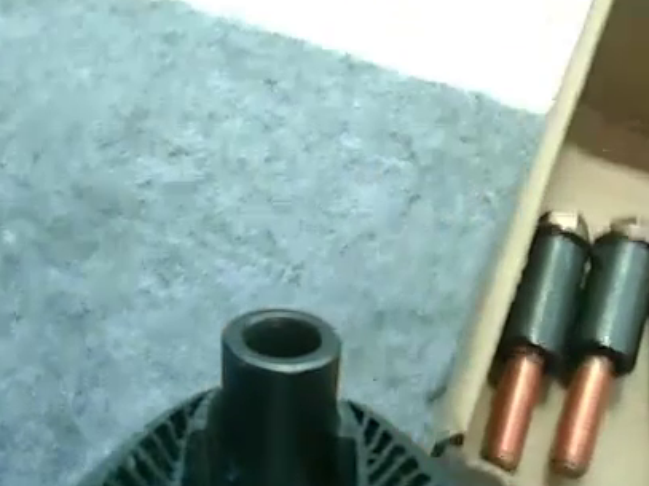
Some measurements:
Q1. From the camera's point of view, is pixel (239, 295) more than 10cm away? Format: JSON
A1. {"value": true}

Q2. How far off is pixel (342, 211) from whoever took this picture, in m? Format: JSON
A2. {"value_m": 0.227}

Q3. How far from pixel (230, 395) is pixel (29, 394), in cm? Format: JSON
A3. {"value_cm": 10.1}

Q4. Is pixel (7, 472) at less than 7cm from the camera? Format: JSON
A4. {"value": false}

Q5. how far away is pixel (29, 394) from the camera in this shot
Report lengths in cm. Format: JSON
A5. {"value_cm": 18.6}

